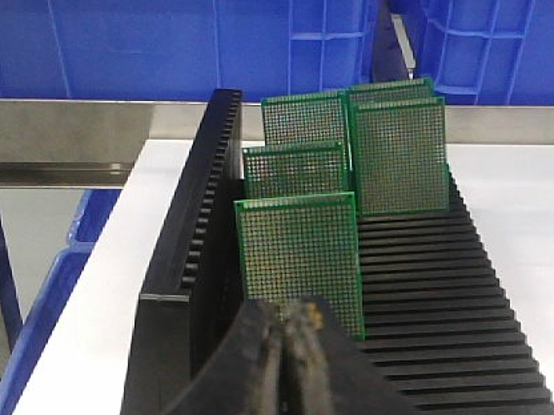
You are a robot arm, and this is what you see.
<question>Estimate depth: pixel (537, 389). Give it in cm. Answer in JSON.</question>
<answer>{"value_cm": 29.3}</answer>
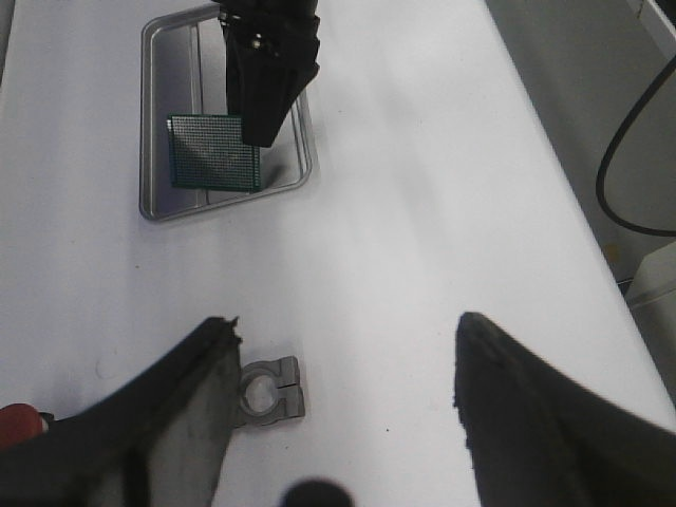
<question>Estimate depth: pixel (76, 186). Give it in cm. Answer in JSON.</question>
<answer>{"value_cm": 46.2}</answer>
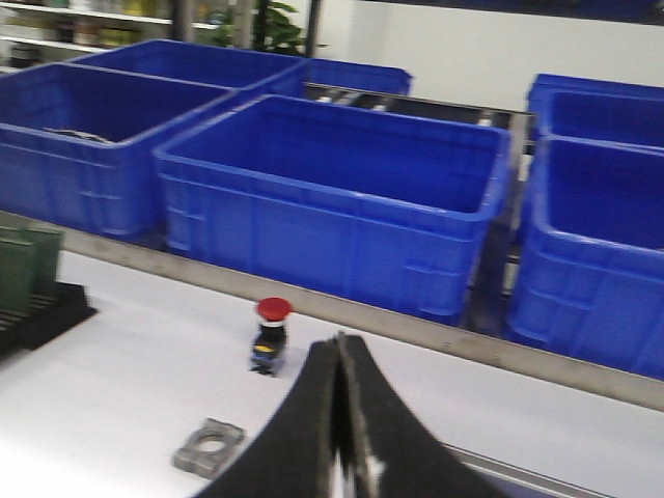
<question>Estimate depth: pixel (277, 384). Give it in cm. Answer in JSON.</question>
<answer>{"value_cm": 53.2}</answer>
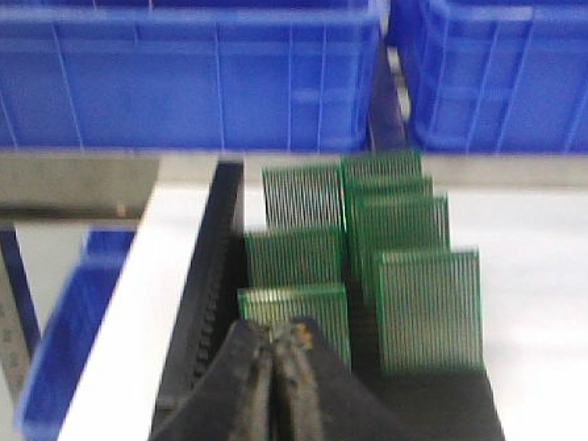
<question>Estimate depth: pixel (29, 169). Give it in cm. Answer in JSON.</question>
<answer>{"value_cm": 63.3}</answer>
